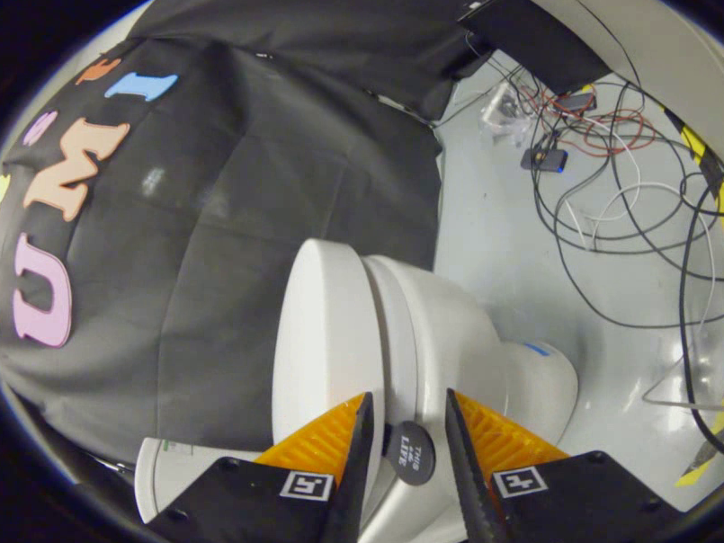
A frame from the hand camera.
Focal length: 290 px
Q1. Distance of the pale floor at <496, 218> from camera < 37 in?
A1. Yes.

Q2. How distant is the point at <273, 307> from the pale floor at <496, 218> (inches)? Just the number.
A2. 22.3

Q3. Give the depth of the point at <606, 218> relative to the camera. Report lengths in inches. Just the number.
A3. 13.5

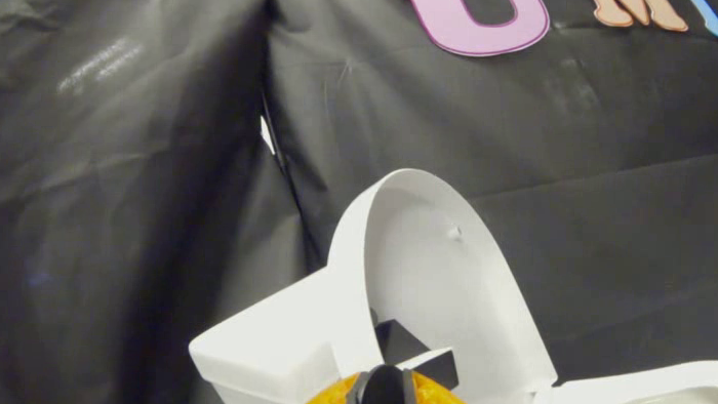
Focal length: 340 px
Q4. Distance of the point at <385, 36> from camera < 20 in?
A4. No.

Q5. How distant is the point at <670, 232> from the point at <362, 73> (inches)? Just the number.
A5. 29.2

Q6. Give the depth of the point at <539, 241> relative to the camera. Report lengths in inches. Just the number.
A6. 22.1

